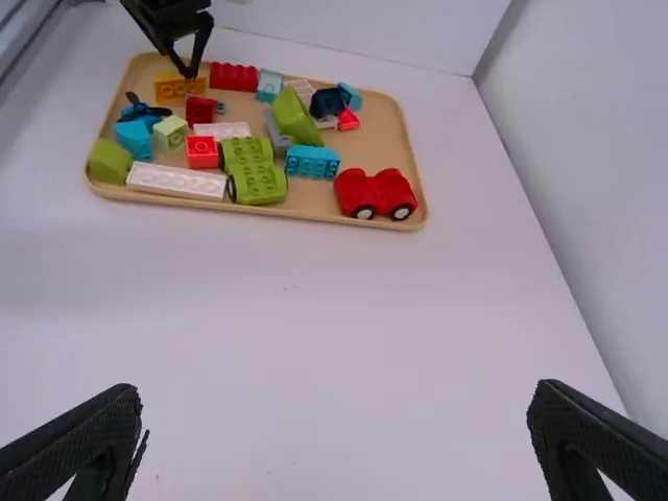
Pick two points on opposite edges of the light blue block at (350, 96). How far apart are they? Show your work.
Actual span ≈ 4.6 cm
Opposite edges: (338, 84), (361, 107)
Apparent span = √((361 - 338)² + (107 - 84)²) = 33 px
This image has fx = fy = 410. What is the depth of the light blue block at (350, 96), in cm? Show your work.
Distance = focal length × actual span / apparent span = 410 × 4.6 / 33 = 57.2 cm
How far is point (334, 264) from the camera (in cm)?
43.2
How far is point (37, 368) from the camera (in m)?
0.307
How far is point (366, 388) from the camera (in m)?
0.360
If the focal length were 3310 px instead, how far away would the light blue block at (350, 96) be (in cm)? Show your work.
Distance = focal length × actual span / apparent span = 3310 × 4.6 / 33 = 461.4 cm
